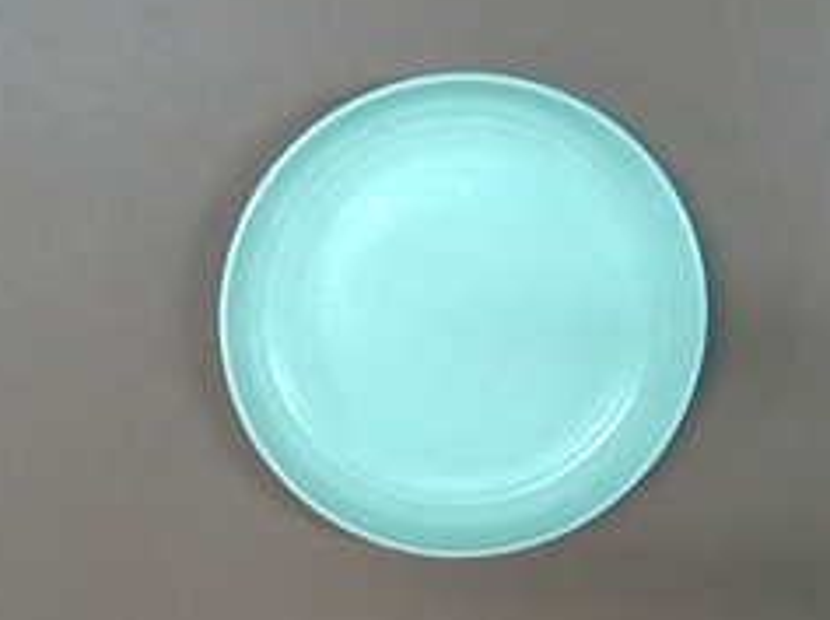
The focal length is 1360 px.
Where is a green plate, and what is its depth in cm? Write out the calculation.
Position in the image: (464, 302)
Edge pixels: (222, 315), (705, 315)
Apparent size = 705 - 222 = 483 px
Real size ≈ 19.9 cm
Distance = focal length * real size / apparent size = 1360 * 19.9 / 483 = 56.0 cm
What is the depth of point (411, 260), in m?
0.574
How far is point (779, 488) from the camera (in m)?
0.597
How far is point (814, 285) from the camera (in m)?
0.573
